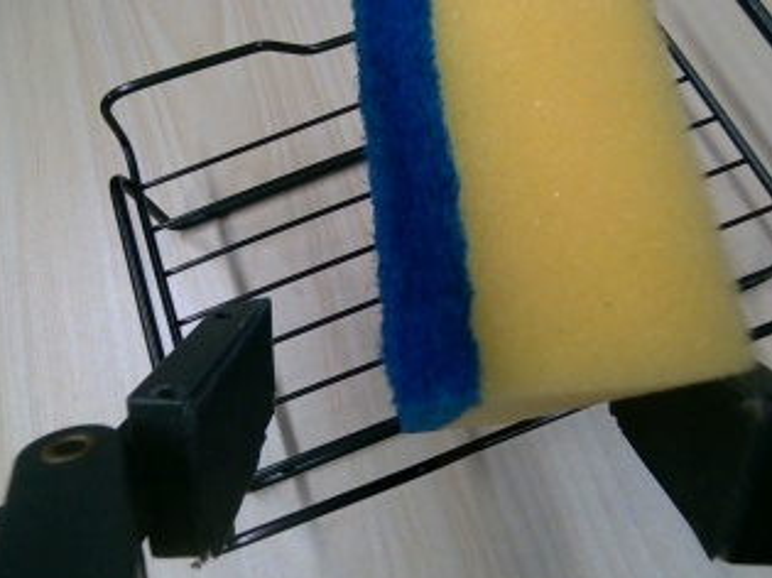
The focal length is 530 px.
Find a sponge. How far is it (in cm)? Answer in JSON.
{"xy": [560, 300], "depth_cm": 5.2}
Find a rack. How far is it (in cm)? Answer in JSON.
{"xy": [310, 194], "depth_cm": 21.7}
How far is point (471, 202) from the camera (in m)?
0.055
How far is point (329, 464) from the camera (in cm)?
18.6
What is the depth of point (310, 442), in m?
0.188
